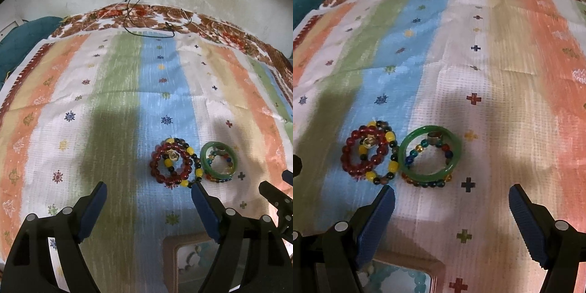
Is the spot at pixel x=476, y=184 less than 0.42 meters out from the lens?
[A] No [B] Yes
[B] Yes
Is the spot at pixel x=314, y=201 less than 0.1 meters out from the lens?
[A] Yes [B] No
[B] No
Is the spot at pixel x=466, y=11 less than 0.68 meters out from the lens?
[A] Yes [B] No
[A] Yes
